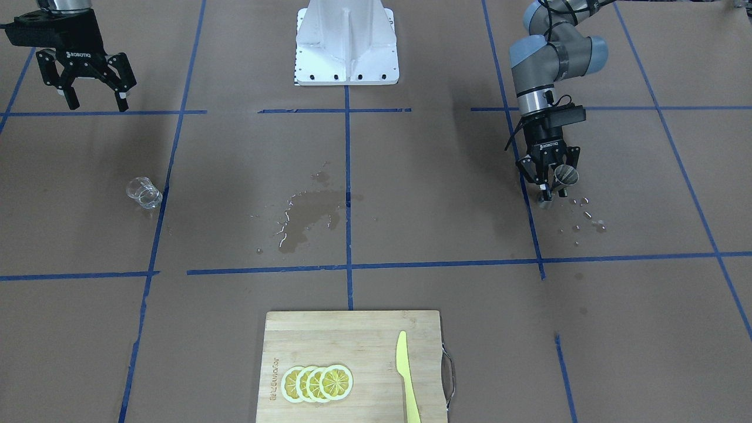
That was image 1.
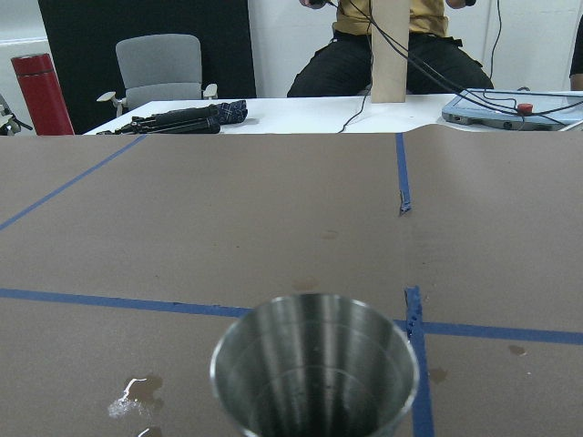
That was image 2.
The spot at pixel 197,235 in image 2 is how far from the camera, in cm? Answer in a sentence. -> The depth of the spot at pixel 197,235 in image 2 is 39 centimetres.
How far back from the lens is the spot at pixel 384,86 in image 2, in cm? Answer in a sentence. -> Along the camera's viewing axis, the spot at pixel 384,86 in image 2 is 116 centimetres out.
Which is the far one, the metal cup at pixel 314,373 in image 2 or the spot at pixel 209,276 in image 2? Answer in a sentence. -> Depth comparison of the metal cup at pixel 314,373 in image 2 and the spot at pixel 209,276 in image 2: the farther is the spot at pixel 209,276 in image 2.
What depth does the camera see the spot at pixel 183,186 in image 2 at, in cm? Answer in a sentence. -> The spot at pixel 183,186 in image 2 is at a depth of 50 centimetres.
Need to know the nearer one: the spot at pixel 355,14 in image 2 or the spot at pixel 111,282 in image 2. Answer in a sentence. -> Of the spot at pixel 111,282 in image 2 and the spot at pixel 355,14 in image 2, the one nearer the lens is the spot at pixel 111,282 in image 2.
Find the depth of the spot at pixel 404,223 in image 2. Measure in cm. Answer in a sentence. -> The spot at pixel 404,223 in image 2 has a depth from the camera of 39 centimetres.
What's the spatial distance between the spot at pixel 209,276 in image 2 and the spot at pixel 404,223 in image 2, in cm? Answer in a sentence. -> The spot at pixel 404,223 in image 2 lies at a distance from the spot at pixel 209,276 in image 2 of about 18 centimetres.
